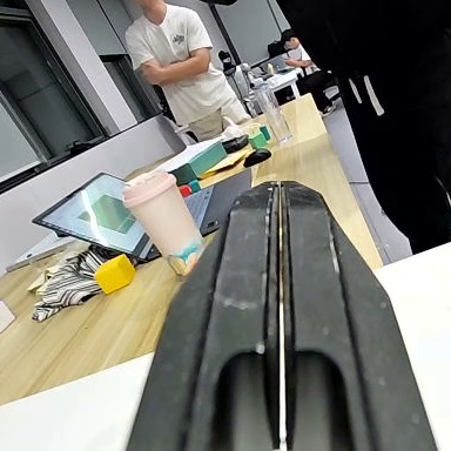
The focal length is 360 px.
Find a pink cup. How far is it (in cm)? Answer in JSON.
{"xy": [163, 217], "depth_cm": 56.5}
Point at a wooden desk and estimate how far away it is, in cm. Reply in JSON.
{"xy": [32, 352], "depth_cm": 61.3}
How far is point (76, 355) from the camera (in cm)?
54.3
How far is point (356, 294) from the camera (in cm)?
6.1
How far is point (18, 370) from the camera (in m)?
0.575
